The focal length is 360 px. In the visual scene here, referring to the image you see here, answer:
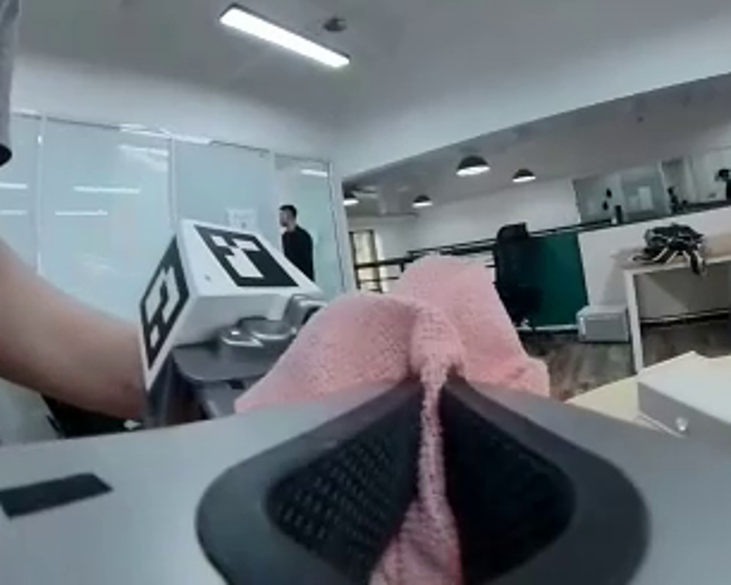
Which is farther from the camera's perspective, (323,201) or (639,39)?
(323,201)

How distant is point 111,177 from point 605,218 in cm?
552.9

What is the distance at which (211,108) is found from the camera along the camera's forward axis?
11.000 feet

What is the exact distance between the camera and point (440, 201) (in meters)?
5.455

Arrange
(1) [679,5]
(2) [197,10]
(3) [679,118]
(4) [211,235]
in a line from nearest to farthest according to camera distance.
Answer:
(4) [211,235]
(1) [679,5]
(2) [197,10]
(3) [679,118]

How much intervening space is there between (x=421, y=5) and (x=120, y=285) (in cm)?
390.8

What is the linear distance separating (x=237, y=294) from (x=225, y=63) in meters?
4.302

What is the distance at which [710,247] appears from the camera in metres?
1.694

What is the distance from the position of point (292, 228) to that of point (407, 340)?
403.8 cm

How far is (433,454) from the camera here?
112 mm

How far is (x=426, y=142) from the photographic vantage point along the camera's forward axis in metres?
3.726

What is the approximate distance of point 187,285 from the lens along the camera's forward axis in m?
0.164

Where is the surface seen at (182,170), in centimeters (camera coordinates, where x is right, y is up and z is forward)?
(-175.8, 106.0, 319.0)

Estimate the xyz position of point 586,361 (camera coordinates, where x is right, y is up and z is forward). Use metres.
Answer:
(1.655, -0.607, 2.482)

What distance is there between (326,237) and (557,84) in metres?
3.180

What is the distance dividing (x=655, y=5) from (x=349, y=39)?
10.569ft

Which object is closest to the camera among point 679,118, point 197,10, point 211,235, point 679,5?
point 211,235

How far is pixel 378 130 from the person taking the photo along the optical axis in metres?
4.090

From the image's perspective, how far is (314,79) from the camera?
13.024 ft

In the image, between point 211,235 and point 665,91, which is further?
point 665,91

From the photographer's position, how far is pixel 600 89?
2.446 metres

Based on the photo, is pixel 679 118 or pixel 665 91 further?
pixel 679 118

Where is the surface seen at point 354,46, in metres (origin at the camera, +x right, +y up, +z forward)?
(-0.228, 2.740, 3.488)
